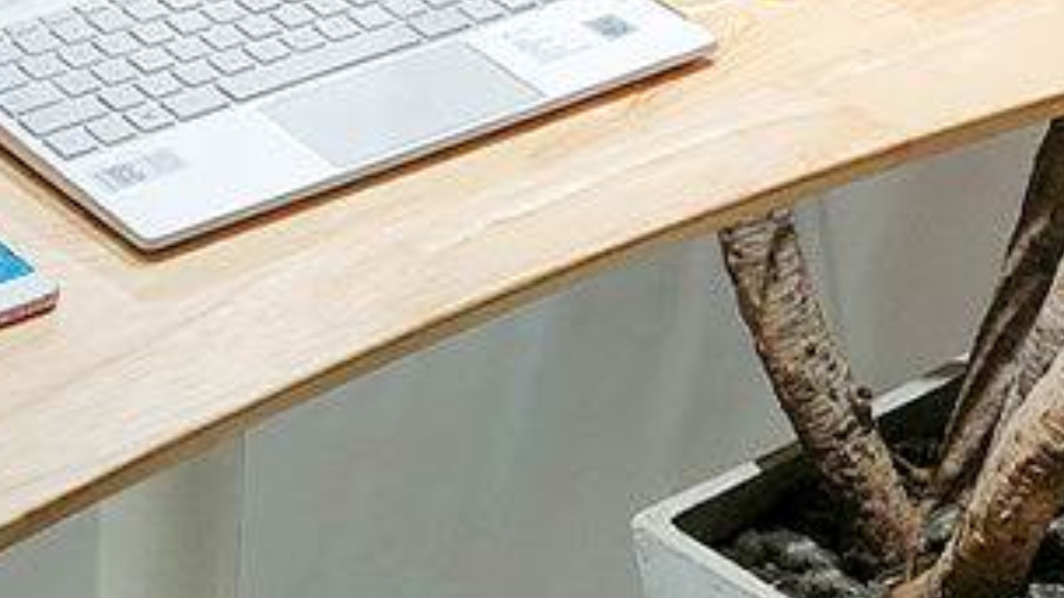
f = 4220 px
A ruler laid along the keyboard key @ (x=316, y=61) would read about 9 cm.
In camera coordinates, the keyboard key @ (x=316, y=61) has a depth of 189 cm.
